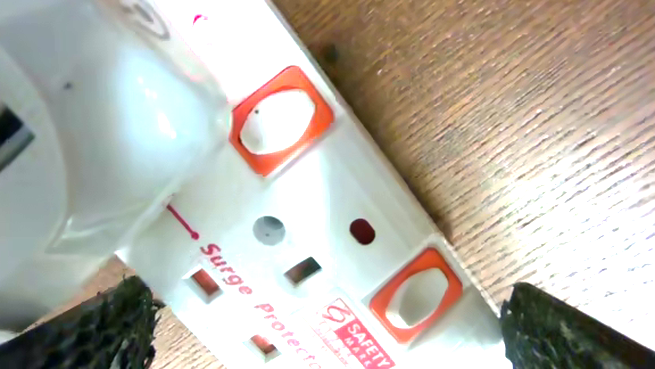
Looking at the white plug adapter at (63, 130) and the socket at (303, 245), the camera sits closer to the white plug adapter.
